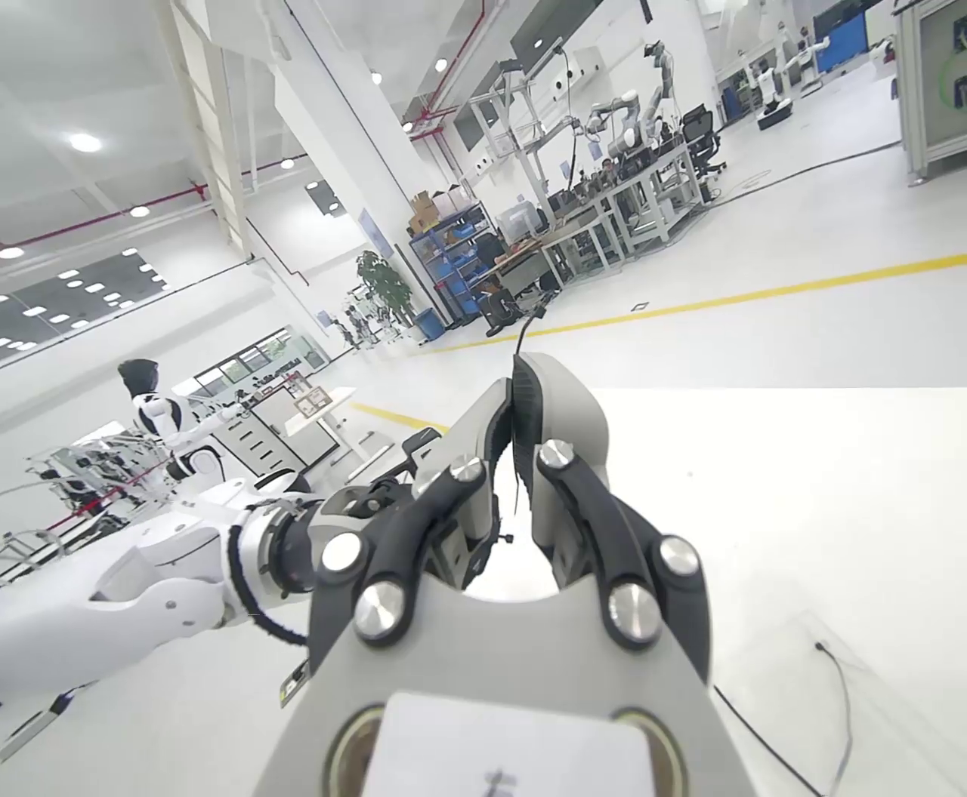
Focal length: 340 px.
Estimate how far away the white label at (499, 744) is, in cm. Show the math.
True size: about 3.7 cm
Edges: (376, 744), (647, 744)
Size in the image = 647 - 376 = 271 px
Depth = focal length * true size / size in the image = 340 * 3.7 / 271 = 4.6 cm
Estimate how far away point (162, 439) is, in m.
2.140
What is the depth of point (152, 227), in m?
5.666
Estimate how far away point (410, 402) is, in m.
3.638
